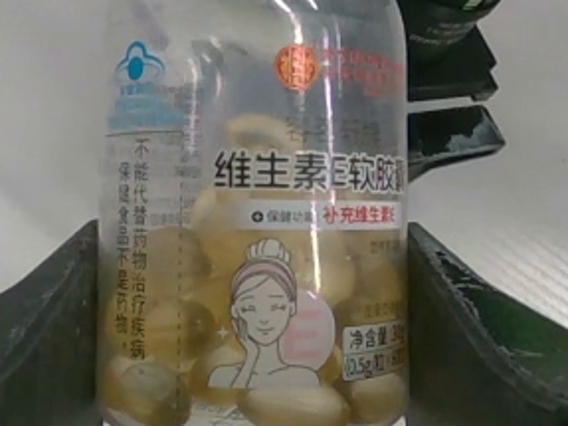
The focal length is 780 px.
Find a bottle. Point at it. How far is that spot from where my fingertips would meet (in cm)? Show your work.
Where the fingertips would meet: pixel (260, 240), depth ≈ 14.9 cm
Bottle: pixel (252, 280), depth ≈ 10.6 cm
Forward = object depth - fingertip depth = 10.6 - 14.9 = -4.3 cm
Right of the fingertips ≈ -0.1 cm
Down from the fingertips ≈ 0.0 cm
Total distance = √(forward² + right² + down²) = √((-4.3)² + (-0.1)² + 0.0²) = 4.3 cm
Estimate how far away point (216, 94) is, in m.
0.112
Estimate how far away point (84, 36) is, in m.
0.469
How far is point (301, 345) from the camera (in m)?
0.106
